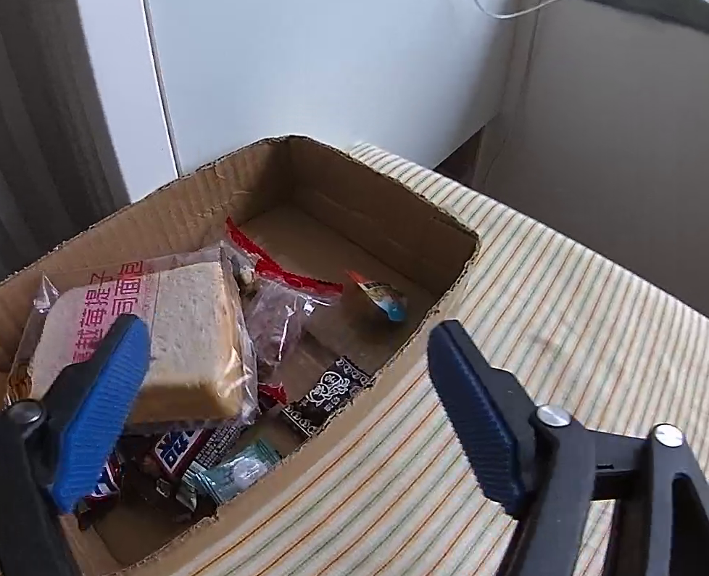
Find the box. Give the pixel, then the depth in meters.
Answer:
[428,212], 0.256 meters

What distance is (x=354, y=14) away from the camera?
0.311 metres

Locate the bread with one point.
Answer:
[166, 336]

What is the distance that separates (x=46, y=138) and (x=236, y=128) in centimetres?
16.5

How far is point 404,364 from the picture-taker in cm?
21.6

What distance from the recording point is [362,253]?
1.009 feet

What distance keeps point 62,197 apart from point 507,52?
661mm

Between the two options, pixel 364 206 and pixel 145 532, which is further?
pixel 364 206

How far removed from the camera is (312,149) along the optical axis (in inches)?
11.46

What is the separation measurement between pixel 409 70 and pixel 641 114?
416 mm

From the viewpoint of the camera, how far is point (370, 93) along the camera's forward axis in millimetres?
392

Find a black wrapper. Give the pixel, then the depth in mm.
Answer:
(328,389), 232 mm

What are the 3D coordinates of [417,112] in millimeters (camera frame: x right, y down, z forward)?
(78, -200, 490)

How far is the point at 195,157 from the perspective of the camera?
0.267 meters

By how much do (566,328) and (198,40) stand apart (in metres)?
0.295

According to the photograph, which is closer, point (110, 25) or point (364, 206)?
point (110, 25)

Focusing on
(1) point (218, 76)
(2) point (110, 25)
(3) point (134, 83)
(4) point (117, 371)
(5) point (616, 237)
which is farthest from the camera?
(5) point (616, 237)

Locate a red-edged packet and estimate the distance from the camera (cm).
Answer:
(282, 297), 23.4 cm

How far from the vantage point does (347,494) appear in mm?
206

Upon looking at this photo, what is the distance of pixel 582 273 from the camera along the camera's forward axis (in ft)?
1.012

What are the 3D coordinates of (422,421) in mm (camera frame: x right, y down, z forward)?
(38, 73, 235)

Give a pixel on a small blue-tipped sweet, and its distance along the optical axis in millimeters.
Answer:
[383,297], 249 millimeters
